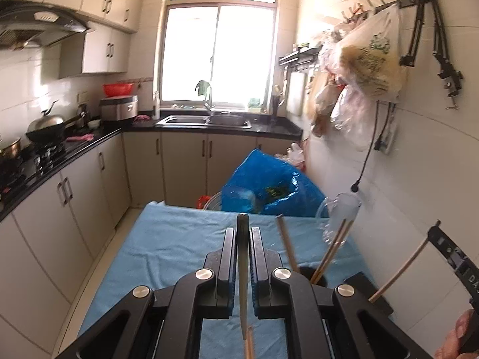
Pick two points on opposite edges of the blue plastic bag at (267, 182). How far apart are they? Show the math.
Physical size ≈ 39.2 cm
Edge pixels: (229, 179), (316, 186)
Size in pixels = sqrt((316 - 229)^2 + (186 - 179)^2) = 87 px
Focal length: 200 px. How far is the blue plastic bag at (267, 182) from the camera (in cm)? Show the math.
Distance from the camera = focal length * physical size / size in pixels = 200 * 39.2 / 87 = 90.1 cm
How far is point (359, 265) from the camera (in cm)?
49.2
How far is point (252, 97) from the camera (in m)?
1.962
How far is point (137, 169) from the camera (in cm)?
158.0
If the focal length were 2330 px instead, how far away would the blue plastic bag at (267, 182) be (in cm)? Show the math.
Distance from the camera = focal length * physical size / size in pixels = 2330 * 39.2 / 87 = 1049.8 cm
